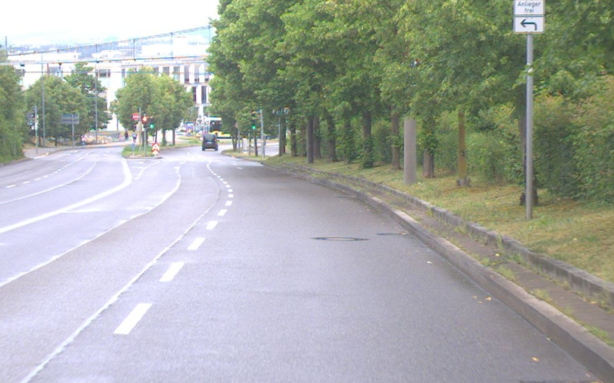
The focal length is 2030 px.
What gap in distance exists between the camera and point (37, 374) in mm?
12554

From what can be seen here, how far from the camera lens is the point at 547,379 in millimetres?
13011

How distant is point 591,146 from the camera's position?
29.2 m

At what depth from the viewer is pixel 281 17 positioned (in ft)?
225

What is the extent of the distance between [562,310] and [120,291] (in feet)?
16.0

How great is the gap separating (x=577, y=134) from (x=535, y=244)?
8.66 m

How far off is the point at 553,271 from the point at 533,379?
737 centimetres

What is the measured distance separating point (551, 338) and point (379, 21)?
33.2m

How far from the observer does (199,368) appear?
13123mm

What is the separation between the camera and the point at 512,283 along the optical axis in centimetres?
1957

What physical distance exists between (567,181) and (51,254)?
1039 cm

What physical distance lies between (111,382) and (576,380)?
2.93 metres

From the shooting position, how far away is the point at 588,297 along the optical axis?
55.7ft

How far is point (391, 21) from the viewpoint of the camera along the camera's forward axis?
4801cm

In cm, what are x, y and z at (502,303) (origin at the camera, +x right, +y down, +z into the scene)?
(174, 99, 1809)

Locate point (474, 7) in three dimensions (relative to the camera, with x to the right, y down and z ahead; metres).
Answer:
(2.29, -2.50, 27.82)

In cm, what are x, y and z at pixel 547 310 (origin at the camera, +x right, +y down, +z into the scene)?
(197, 97, 1671)

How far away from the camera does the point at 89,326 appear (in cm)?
1613
